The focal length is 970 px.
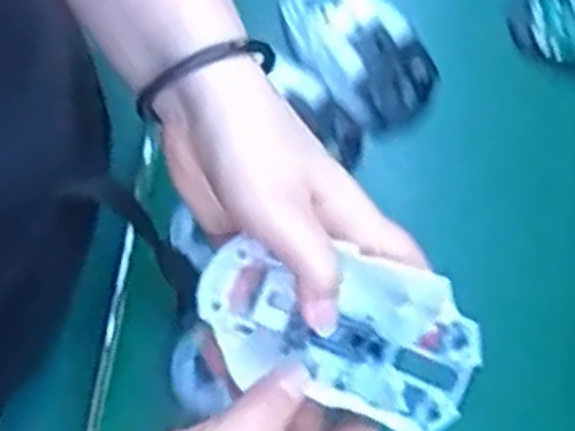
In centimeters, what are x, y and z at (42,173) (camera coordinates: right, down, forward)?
(-9.6, -1.7, 38.7)

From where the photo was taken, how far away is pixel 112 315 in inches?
23.00

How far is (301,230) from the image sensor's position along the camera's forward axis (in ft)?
1.211

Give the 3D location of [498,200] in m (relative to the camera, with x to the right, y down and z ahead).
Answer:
(0.134, -0.009, 0.613)

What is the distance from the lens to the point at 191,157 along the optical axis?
400 mm

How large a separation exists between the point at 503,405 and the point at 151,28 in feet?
1.084

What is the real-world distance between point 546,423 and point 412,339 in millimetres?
205

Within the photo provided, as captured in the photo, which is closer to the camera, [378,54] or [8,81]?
[8,81]

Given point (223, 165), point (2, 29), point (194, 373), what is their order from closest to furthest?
1. point (2, 29)
2. point (223, 165)
3. point (194, 373)

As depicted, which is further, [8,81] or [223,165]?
[223,165]

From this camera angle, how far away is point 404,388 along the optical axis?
414 mm

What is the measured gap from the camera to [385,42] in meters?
0.601

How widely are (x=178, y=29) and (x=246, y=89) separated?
3.7cm

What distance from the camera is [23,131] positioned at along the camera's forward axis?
0.358 meters

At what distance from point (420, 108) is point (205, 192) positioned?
239 millimetres

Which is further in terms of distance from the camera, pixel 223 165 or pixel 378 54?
pixel 378 54

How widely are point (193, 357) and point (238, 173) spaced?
0.729ft

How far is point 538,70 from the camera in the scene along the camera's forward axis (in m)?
0.636

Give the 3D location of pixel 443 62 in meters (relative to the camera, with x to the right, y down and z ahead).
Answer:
(0.100, -0.098, 0.611)

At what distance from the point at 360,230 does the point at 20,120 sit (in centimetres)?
13.9

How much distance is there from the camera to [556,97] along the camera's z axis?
0.632 m

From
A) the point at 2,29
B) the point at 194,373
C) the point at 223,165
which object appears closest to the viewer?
the point at 2,29

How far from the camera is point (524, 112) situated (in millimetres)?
624
